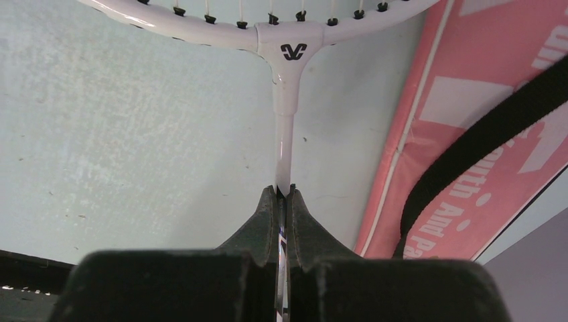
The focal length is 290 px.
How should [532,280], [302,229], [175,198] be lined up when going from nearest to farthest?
1. [302,229]
2. [175,198]
3. [532,280]

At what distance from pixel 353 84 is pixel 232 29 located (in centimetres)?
10.5

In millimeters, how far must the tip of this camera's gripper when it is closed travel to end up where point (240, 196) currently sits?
70

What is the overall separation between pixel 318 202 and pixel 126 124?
0.143 metres

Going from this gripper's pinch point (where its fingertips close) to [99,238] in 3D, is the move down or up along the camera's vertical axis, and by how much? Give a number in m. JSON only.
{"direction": "down", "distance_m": 0.041}

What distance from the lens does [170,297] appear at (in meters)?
0.030

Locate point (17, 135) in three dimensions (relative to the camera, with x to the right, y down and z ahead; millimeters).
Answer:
(-151, -15, 160)

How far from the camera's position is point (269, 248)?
76 millimetres

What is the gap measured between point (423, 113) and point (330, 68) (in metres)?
0.062

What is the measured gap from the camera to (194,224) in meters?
0.221

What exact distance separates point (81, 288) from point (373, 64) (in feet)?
0.558

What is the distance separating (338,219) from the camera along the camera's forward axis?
24.2 centimetres

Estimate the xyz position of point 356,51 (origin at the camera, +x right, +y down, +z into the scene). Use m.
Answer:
(0.039, -0.062, 0.162)

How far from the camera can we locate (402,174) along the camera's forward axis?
192 millimetres

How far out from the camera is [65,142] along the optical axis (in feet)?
0.547

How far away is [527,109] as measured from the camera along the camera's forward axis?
147 mm

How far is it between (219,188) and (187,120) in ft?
0.182

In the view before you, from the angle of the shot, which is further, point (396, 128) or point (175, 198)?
point (175, 198)

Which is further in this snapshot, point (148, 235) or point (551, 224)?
point (551, 224)

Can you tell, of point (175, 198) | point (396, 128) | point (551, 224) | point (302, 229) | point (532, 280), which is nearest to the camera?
point (302, 229)

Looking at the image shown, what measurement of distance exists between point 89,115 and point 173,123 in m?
0.045

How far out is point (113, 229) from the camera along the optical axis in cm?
21.1

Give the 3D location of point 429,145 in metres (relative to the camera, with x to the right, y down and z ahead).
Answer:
(0.088, -0.009, 0.178)

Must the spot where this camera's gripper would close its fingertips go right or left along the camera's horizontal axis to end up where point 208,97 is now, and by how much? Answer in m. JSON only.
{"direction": "left", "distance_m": 0.043}

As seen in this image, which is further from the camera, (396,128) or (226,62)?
(396,128)

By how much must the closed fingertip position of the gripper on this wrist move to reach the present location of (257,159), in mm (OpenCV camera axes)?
(-18, -18, 45)

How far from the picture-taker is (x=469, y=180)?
17.8 cm
